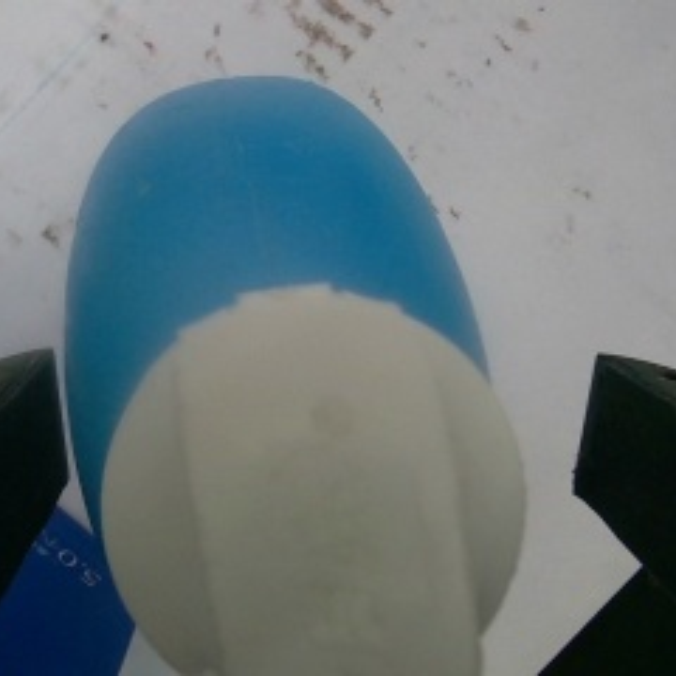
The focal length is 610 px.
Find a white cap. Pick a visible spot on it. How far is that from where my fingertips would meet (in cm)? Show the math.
Where the fingertips would meet: at (315, 374), depth ≈ 11.2 cm
White cap: at (314, 485), depth ≈ 3.9 cm
Ahead = object depth - fingertip depth = 3.9 - 11.2 = -7.3 cm
Right of the fingertips ≈ -0.7 cm
Down from the fingertips ≈ 0.3 cm
Distance = √(ahead² + right² + down²) = √((-7.3)² + (-0.7)² + 0.3²) = 7.3 cm
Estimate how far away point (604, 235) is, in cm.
23.5
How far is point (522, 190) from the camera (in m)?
0.233
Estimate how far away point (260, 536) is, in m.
0.039
